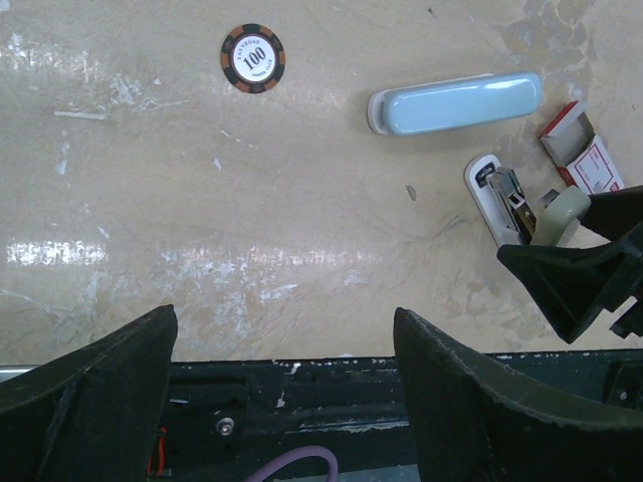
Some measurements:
distance camera the point at (166, 368) Answer: Estimated at 0.134 m.
distance camera the point at (347, 20) Answer: Estimated at 0.279 m.
distance camera the point at (423, 326) Answer: Estimated at 0.119 m.
distance camera the point at (144, 33) Answer: Estimated at 0.241 m.
distance camera the point at (364, 394) Answer: Estimated at 0.368 m.
